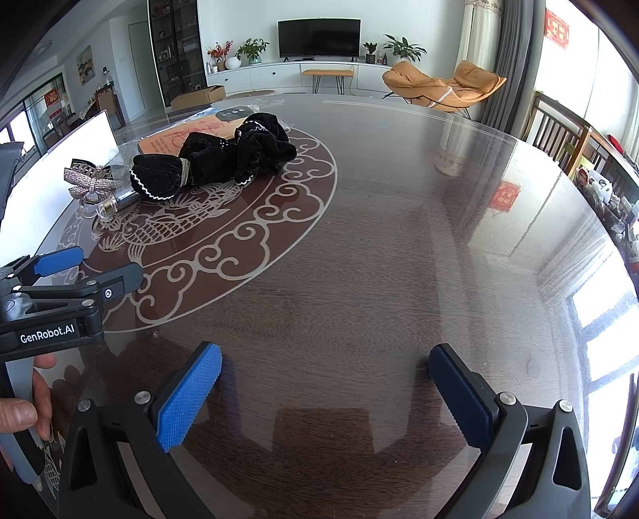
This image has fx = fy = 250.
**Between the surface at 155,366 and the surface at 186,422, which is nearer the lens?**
surface at 186,422

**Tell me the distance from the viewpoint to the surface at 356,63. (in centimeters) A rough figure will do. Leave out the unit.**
181

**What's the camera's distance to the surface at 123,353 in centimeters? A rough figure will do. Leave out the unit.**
11

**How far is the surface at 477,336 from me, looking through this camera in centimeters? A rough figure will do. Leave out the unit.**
12

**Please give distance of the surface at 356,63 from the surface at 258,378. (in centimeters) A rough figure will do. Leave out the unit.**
281

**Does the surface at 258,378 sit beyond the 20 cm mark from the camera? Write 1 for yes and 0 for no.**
0

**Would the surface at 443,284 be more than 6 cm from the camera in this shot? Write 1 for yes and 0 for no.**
1

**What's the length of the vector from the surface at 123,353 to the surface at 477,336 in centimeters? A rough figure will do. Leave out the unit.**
21

